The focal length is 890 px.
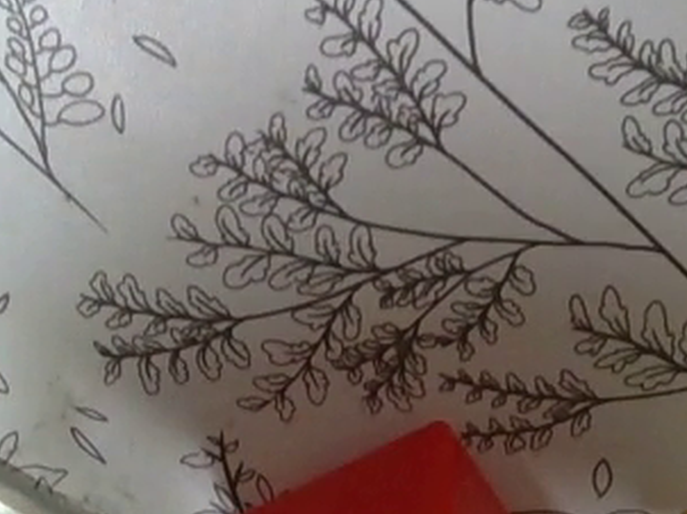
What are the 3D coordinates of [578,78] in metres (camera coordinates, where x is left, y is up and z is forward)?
(-0.023, 0.017, 0.085)

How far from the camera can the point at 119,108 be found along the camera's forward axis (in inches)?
3.59

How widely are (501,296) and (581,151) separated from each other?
0.69 inches

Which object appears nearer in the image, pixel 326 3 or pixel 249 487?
pixel 326 3

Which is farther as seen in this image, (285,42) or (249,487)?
(249,487)

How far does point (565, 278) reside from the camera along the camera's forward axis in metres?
0.093

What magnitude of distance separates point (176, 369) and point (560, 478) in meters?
0.046

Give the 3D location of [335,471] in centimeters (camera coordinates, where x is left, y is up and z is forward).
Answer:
(0.1, -2.5, 10.4)

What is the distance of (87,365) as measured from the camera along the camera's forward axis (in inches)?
4.06

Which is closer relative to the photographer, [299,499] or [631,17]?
[631,17]

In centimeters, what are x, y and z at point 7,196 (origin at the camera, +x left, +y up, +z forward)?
(3.6, 0.7, 9.6)

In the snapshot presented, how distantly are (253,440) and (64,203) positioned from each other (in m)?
0.035

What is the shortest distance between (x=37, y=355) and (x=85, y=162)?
25 mm

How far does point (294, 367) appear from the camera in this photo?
3.96 inches

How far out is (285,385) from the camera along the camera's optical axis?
102mm

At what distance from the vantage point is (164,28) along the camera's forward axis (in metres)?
0.088

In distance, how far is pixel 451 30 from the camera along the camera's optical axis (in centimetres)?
8.5

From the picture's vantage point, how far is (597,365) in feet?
0.317

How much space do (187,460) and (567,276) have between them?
4.9cm

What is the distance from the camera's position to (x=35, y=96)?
9.2cm

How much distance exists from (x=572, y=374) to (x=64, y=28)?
65mm
